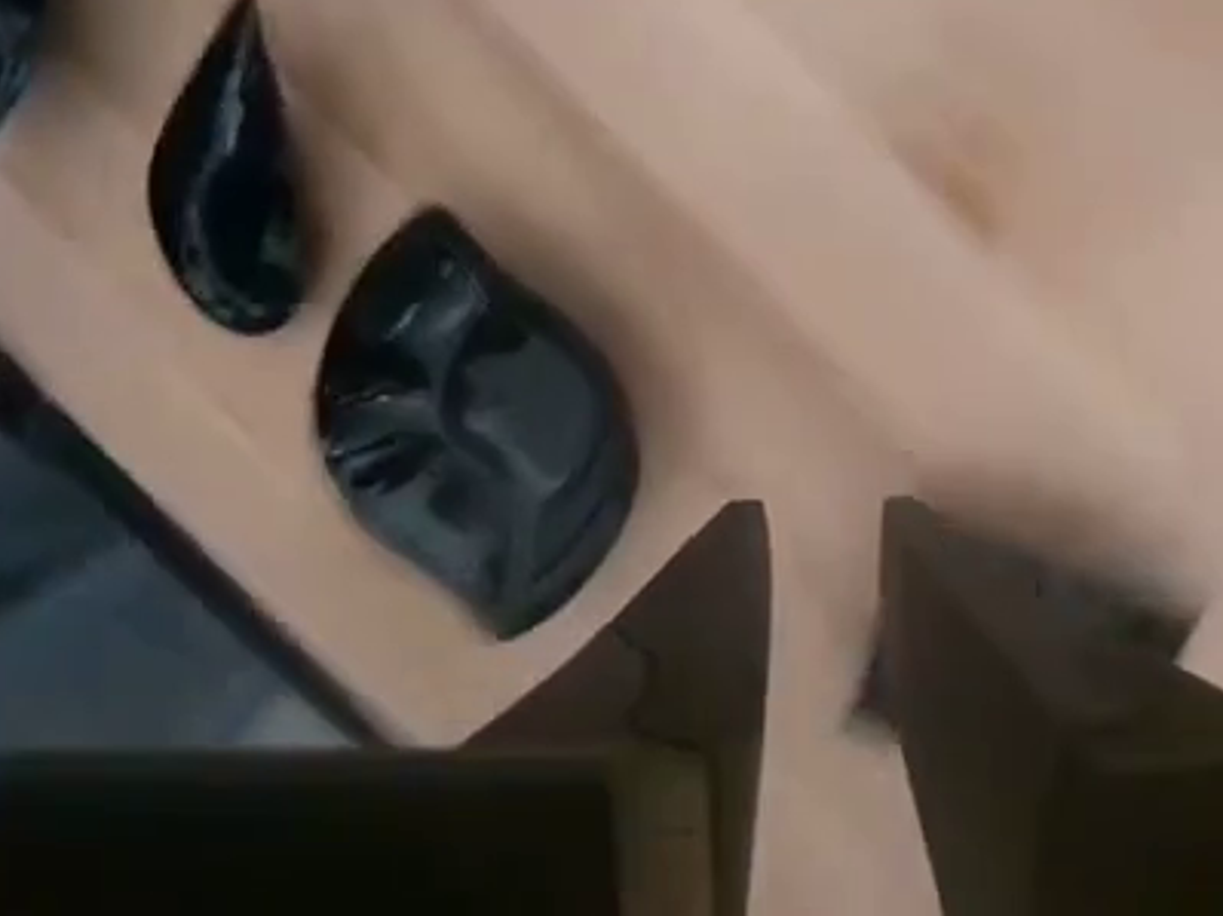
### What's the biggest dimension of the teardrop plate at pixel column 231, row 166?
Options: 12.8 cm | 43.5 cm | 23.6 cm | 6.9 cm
6.9 cm

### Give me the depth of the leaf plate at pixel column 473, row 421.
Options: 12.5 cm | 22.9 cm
22.9 cm

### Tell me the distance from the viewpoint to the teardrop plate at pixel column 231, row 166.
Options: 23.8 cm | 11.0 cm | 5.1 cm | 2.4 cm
23.8 cm

